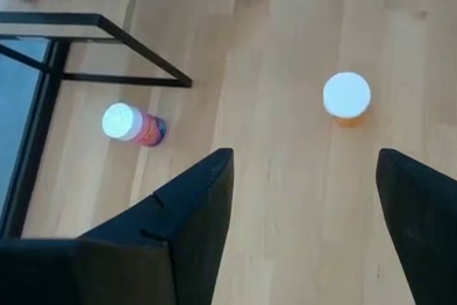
1. Would light from a torch held at the pink bottle near (129, 125) have to travel left or right across the picture to reach the white cap near (345, 86)?
right
2. Putting the white cap near (345, 86) and the pink bottle near (129, 125) in a lunchbox without changing their sideways order in the image, on which side does the pink bottle near (129, 125) end up: right or left?
left
